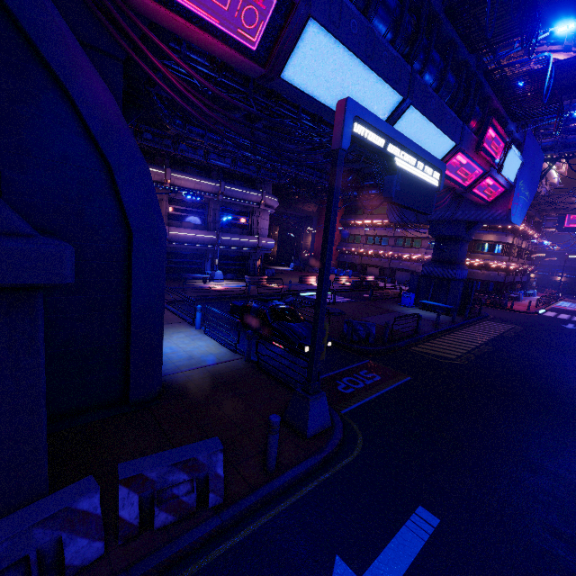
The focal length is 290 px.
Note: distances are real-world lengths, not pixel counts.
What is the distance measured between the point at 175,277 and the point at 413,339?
2066 centimetres

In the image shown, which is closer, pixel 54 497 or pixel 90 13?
pixel 54 497

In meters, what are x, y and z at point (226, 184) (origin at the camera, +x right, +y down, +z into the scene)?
(-5.79, -9.76, 27.05)

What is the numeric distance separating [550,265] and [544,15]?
69.4m

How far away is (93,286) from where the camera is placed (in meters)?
6.23

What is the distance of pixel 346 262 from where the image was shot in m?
49.9

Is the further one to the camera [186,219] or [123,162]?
[186,219]

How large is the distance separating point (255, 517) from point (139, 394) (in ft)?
13.1

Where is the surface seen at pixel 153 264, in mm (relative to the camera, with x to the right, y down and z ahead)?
(-3113, -552, 6664)

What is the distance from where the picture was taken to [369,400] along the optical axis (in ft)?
28.5

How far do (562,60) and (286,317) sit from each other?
27524mm

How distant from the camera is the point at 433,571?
4121mm

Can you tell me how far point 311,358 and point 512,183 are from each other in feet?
66.6

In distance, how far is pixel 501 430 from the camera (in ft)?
25.6

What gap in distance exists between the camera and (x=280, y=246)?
55.7m

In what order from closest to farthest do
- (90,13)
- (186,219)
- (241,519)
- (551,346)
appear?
1. (241,519)
2. (90,13)
3. (551,346)
4. (186,219)

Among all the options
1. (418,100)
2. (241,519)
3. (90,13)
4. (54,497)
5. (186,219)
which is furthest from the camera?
(186,219)

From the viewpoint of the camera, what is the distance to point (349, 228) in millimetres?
48812

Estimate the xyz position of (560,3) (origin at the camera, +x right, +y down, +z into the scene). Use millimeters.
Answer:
(68890, -72078, 72875)

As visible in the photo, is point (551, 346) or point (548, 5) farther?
point (548, 5)

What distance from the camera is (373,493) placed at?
17.5 feet

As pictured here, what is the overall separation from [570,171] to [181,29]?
9956 centimetres

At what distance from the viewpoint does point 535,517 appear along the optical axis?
204 inches
